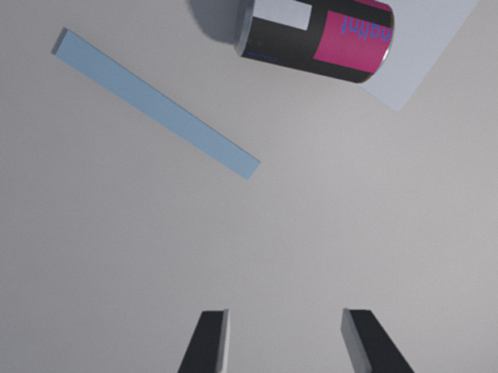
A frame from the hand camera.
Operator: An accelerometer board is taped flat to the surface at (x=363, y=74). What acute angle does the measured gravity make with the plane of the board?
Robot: ~40 deg
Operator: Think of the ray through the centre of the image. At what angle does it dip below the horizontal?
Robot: ~64 deg
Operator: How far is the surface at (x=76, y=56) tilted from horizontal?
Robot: ~0 deg
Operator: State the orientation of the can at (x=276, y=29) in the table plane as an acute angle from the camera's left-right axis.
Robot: ~11 deg
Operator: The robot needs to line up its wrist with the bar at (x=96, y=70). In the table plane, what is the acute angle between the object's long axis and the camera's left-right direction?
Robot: ~37 deg
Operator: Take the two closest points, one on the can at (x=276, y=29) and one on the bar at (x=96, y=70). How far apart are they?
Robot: ~73 millimetres
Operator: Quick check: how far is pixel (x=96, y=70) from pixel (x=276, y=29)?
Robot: ~162 millimetres
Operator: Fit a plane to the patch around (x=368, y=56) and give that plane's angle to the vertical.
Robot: ~71 deg
